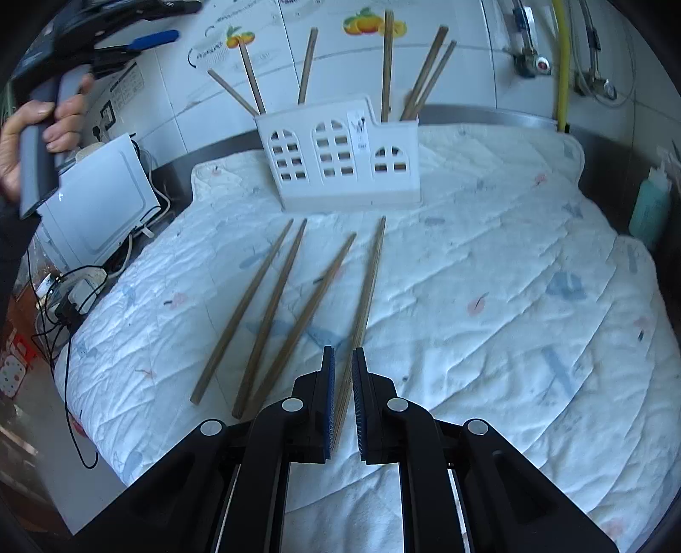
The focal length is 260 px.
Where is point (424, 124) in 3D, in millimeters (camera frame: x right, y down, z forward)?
(132, -257, 336)

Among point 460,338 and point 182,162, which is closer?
point 460,338

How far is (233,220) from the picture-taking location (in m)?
0.372

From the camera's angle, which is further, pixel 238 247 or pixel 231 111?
pixel 231 111

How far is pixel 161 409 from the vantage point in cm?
15.9

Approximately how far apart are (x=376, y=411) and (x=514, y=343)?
12.8 centimetres

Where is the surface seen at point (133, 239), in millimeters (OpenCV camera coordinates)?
(-474, -115, 459)

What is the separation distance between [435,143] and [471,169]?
71 mm

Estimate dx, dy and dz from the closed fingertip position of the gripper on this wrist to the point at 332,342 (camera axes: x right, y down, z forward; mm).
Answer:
(-6, 1, 53)

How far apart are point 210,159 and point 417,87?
0.479 m

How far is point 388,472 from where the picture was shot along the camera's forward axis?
112 millimetres

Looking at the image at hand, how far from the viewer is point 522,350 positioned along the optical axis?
0.463 feet

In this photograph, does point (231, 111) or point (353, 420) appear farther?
point (231, 111)

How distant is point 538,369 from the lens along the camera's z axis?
0.128 metres

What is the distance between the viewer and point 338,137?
25.6cm

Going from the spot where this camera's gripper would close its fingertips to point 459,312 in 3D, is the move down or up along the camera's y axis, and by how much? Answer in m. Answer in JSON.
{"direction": "up", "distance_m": 0.020}

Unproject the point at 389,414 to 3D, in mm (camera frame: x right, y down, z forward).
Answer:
(15, 39, 73)

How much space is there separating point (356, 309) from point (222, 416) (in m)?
0.127

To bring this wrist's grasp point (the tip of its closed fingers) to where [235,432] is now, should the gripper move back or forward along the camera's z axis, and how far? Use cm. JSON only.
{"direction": "back", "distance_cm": 6.2}

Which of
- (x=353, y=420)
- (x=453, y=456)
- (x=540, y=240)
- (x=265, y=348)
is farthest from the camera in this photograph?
(x=540, y=240)

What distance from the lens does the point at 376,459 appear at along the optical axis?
0.065m

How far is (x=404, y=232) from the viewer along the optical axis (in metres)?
0.262

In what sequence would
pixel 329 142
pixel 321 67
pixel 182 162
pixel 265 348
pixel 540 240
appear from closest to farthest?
pixel 265 348
pixel 540 240
pixel 329 142
pixel 321 67
pixel 182 162

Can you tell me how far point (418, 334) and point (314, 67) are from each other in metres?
0.445

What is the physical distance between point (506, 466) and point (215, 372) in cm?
19.5

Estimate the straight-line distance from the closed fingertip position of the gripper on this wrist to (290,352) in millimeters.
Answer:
64

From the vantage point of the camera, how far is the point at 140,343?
21.5 centimetres
